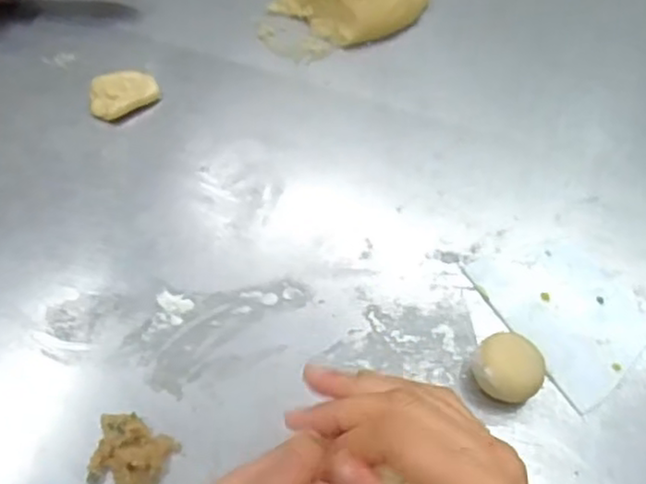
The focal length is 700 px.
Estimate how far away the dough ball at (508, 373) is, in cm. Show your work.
Endpoints: (470, 368), (545, 368)
Physical size ~ 4.9 cm
Apparent size = 545 - 470 = 75 px
Distance = focal length * physical size / apparent size = 700 * 4.9 / 75 = 45.7 cm
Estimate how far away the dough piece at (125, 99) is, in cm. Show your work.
Endpoints: (89, 109), (159, 85)
Physical size ~ 5.8 cm
Apparent size = sqrt((159 - 89)**2 + (109 - 85)**2) = 74 px
Distance = focal length * physical size / apparent size = 700 * 5.8 / 74 = 54.9 cm
